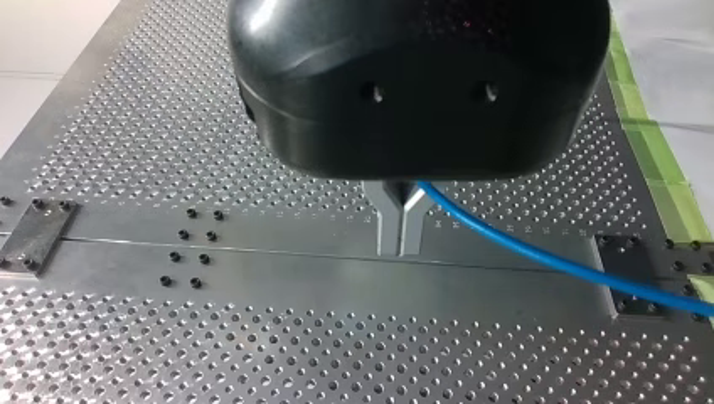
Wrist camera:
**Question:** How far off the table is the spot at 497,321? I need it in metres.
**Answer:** 0.000 m

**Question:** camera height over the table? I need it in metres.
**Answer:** 0.439 m

